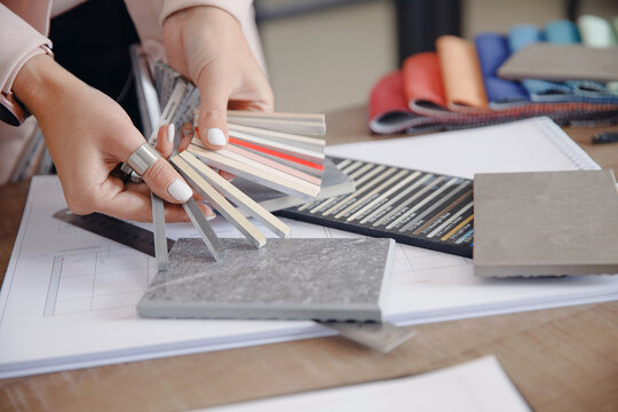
1. The color sample stick seen at <254, 174> is how far from the camera? I need it in centimetres. Answer in JSON.
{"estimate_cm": 58.1}
2. How far away does the metal ruler sit from the point where this was shot? I need it in centimetres. Answer in JSON.
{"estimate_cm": 62.4}
3. What's the camera's distance to the striped color swatch card? I need it in centimetres. Answer in JSON.
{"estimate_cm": 59.7}
4. is point <93, 117> nearer to camera compared to point <326, 319>
Answer in JSON.
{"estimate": false}
5. Please tell me the depth of the white sample stick seen at <237, 196> as seen from the camera. I need it in centimetres. Answer in JSON.
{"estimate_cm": 57.3}
6. Point <474, 66> — depth? I need it in centimetres. Answer in JSON.
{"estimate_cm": 81.4}
7. Depth to point <581, 81>, please. I need it in centimetres. Answer in JSON.
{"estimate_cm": 73.9}
8. what's the real distance the metal ruler seen at <113, 230> to the color sample stick seen at <254, 174>
I need it in centimetres. Answer in JSON.
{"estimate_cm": 11.3}
